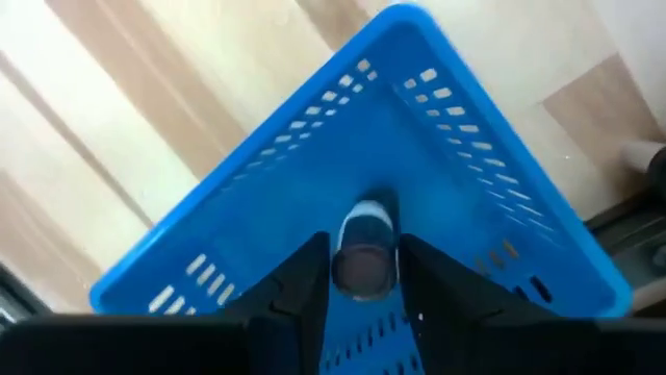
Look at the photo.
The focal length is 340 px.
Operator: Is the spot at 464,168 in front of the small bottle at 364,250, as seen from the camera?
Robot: no
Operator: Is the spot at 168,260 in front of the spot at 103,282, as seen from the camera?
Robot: no
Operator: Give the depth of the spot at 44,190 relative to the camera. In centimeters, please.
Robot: 18.2
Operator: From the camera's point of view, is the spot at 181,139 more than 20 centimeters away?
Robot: no
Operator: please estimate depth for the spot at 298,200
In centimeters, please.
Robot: 16.4
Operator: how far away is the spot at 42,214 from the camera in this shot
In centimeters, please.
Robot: 18.8
